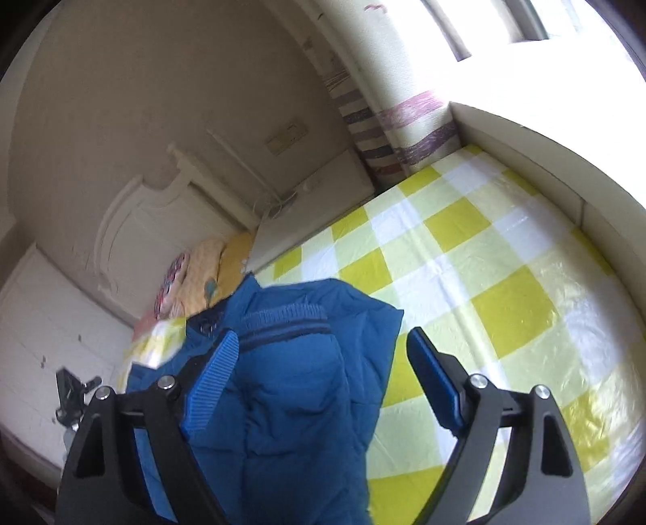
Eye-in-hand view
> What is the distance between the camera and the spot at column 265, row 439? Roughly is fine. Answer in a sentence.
The estimated depth of the spot at column 265, row 439 from the camera is 16 centimetres.
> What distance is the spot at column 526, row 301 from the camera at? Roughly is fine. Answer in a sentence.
The range from the camera to the spot at column 526, row 301 is 13 centimetres.
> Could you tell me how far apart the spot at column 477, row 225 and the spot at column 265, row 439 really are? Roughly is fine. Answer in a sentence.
The straight-line distance between the spot at column 477, row 225 and the spot at column 265, row 439 is 26 centimetres.
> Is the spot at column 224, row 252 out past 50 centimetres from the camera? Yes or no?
yes
